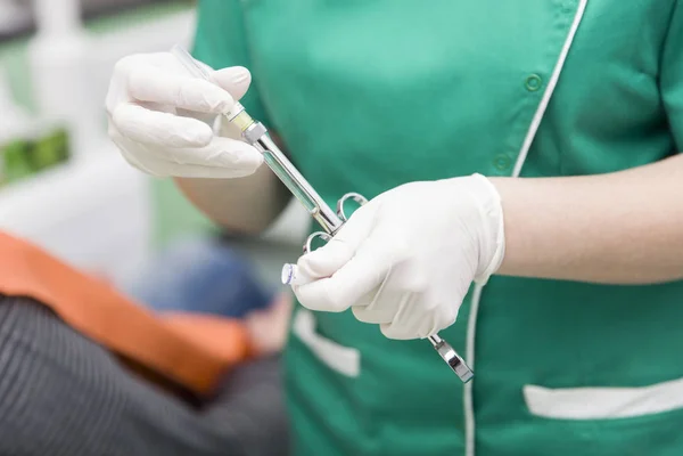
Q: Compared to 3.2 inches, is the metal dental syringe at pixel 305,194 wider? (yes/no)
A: No.
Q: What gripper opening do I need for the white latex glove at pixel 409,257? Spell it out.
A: Three inches.
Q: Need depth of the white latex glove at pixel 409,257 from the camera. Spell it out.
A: Twenty-six inches.
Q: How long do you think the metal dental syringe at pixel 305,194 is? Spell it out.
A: Ten inches.
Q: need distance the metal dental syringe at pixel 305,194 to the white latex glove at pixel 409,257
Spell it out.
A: Three inches.
